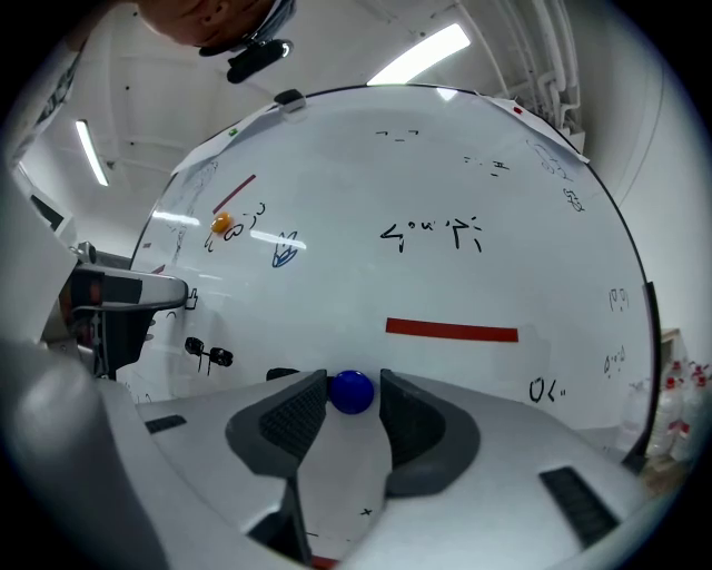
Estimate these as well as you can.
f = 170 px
farther item, the spot at pixel (406, 383) vs the spot at pixel (474, 300) ... spot at pixel (474, 300)
farther item, the spot at pixel (329, 286) vs the spot at pixel (395, 409) ... spot at pixel (329, 286)
farther item, the spot at pixel (506, 269) vs the spot at pixel (276, 175) ... spot at pixel (276, 175)
direct distance the spot at pixel (506, 269)–the spot at pixel (395, 409) (cm) ... 14
the spot at pixel (334, 409) camera distance (cm) ... 10
distance between the spot at pixel (406, 383) and the spot at pixel (334, 409) (cm) ... 6
